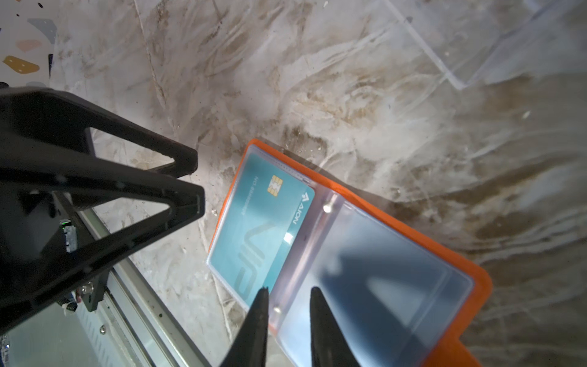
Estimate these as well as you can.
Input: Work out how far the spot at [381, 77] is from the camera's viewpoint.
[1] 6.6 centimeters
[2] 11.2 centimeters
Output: 2
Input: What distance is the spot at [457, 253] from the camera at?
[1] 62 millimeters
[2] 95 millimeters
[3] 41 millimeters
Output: 2
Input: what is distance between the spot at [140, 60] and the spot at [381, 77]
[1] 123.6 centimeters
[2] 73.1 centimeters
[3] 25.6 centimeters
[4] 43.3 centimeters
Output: 3
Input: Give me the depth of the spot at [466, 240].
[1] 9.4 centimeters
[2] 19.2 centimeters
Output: 1
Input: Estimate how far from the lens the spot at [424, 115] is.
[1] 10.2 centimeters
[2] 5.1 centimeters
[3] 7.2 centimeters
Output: 1
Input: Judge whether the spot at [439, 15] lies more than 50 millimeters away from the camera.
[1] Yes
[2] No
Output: 1
